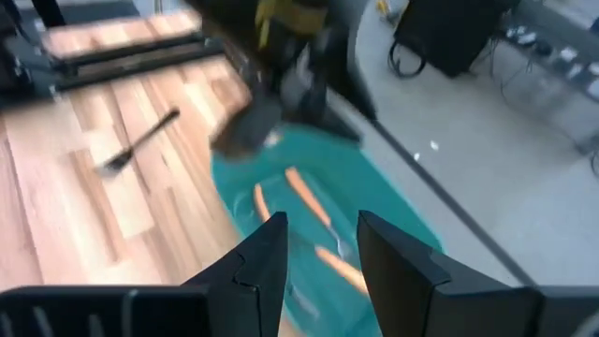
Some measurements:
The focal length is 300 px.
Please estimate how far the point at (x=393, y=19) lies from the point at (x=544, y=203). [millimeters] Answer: approx. 1817 mm
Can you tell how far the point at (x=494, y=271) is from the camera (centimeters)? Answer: approx. 143 cm
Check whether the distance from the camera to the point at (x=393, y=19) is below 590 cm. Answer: yes
